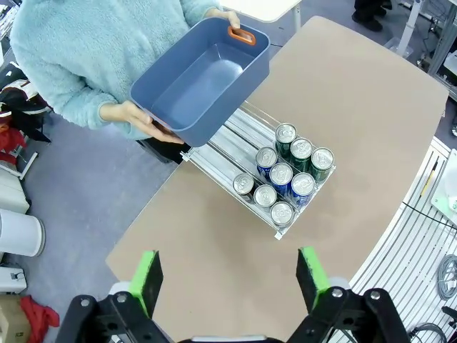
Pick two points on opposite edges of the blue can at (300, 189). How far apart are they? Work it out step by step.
True size: about 5.0 cm
Edge pixels: (291, 189), (314, 189)
Apparent size = 314 - 291 = 23 px
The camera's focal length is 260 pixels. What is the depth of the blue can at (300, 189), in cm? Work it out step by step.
Depth = focal length * true size / apparent size = 260 * 5.0 / 23 = 56.5 cm
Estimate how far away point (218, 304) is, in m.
0.64
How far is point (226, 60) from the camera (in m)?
0.59
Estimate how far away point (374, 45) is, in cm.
74.2
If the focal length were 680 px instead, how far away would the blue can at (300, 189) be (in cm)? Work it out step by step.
Depth = focal length * true size / apparent size = 680 * 5.0 / 23 = 147.8 cm
